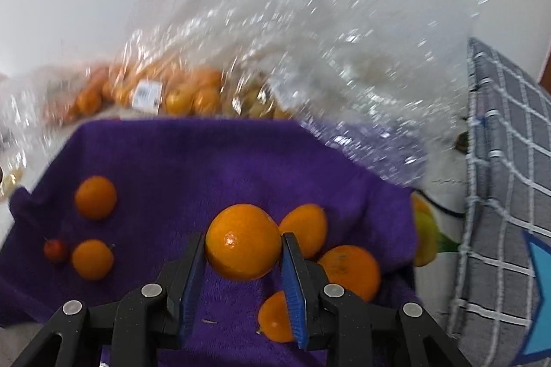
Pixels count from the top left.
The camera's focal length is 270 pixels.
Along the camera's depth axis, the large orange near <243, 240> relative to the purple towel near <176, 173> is closer.
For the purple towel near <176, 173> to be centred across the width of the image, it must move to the right.
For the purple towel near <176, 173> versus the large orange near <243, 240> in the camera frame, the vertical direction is up.
